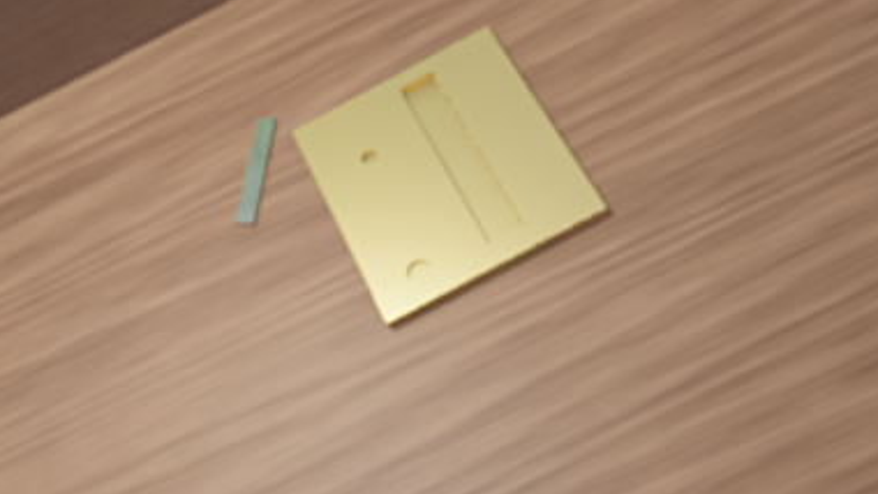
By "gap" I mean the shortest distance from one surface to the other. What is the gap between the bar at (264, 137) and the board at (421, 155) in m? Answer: 0.014 meters.
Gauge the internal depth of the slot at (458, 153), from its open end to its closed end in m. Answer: 0.007 meters.
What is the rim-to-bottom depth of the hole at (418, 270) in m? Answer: 0.003 meters.
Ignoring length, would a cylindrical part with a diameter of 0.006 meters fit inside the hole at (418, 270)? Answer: Yes.
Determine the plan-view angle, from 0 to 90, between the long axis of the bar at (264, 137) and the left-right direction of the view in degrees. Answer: 83 deg.
